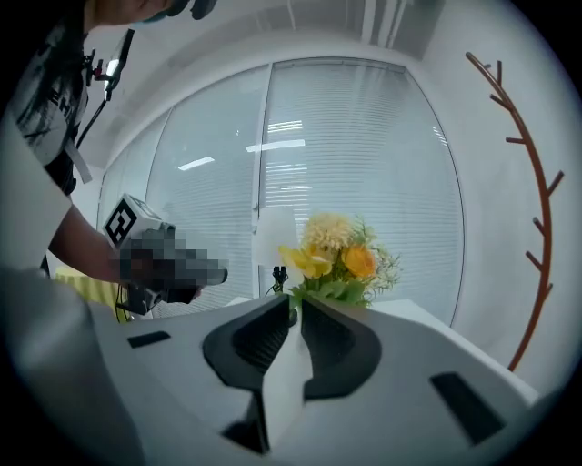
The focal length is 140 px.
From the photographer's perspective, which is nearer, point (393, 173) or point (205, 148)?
point (393, 173)

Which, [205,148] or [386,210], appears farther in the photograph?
[205,148]

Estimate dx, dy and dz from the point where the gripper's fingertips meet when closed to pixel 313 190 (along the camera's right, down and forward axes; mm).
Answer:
(101, -233, 498)

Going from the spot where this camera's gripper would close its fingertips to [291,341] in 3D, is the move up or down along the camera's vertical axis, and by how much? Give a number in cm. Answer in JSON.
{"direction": "down", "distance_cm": 26.2}

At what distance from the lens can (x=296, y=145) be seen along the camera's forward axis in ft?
2.043

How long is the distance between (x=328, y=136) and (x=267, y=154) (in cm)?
32.2

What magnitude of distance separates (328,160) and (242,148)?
46.5cm

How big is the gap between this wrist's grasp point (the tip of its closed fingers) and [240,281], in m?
0.617

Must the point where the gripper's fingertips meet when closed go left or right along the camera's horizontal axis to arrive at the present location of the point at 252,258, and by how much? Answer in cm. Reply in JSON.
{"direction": "left", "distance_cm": 18.1}

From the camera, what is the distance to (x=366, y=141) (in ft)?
1.856

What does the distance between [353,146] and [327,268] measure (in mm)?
682

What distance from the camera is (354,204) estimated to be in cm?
57.2

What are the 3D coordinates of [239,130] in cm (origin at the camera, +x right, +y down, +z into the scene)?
(-31.2, -59.0, 67.8)

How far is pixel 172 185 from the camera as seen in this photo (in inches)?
30.12

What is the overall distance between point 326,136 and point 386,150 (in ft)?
1.013

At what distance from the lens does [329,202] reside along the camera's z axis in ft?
1.944

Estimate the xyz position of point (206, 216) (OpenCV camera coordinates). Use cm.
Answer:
(-47.1, -7.9, 68.5)

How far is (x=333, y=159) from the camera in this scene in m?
0.595

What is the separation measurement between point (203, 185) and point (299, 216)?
59.7cm

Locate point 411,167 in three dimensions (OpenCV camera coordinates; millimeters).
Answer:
(588, -309, 517)

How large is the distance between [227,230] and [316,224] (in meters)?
0.614

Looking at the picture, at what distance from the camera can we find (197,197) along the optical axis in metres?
0.705

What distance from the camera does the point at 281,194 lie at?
24.62 inches

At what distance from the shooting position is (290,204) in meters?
0.616
